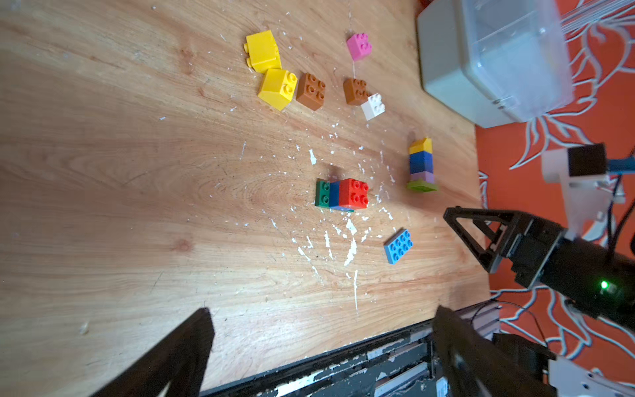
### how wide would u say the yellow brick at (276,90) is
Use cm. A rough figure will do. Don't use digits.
four centimetres

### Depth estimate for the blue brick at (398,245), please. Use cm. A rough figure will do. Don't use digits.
thirty-seven centimetres

